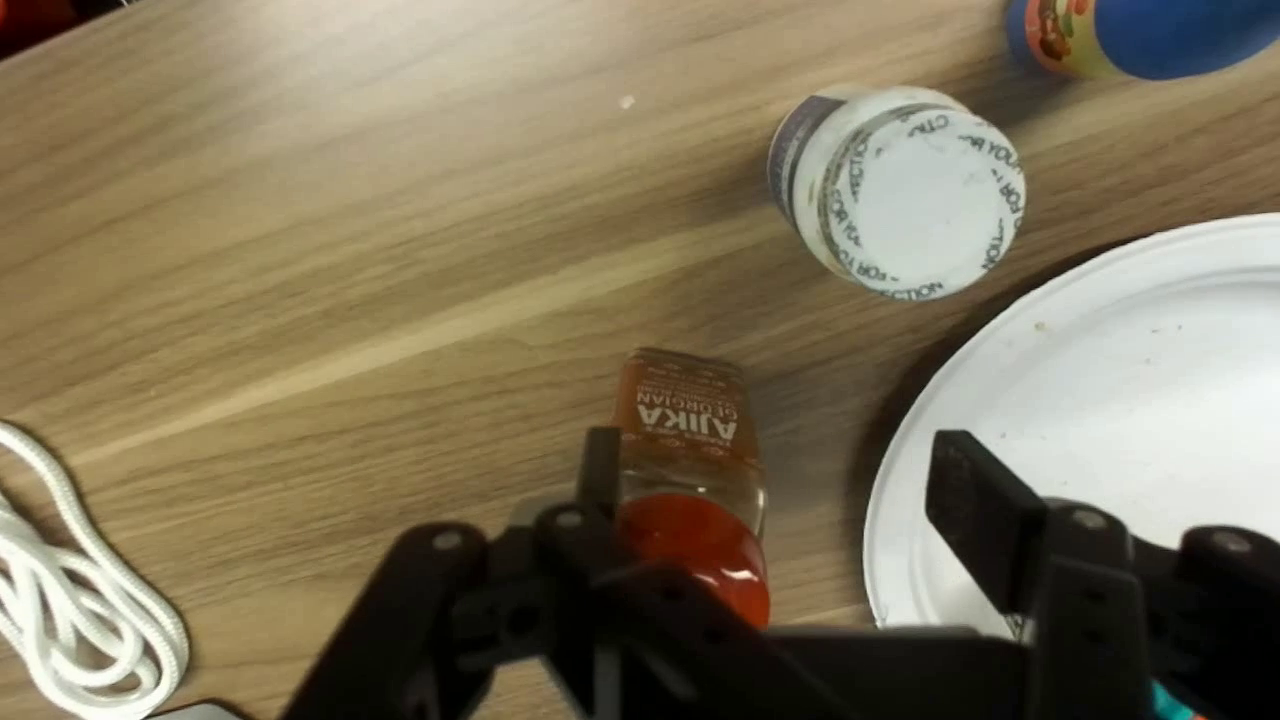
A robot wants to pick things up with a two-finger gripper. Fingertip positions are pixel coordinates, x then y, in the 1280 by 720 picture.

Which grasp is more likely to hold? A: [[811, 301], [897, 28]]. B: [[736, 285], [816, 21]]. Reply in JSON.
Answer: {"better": "A", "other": "slips"}

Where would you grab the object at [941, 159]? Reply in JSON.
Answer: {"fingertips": [[807, 297], [959, 58]]}

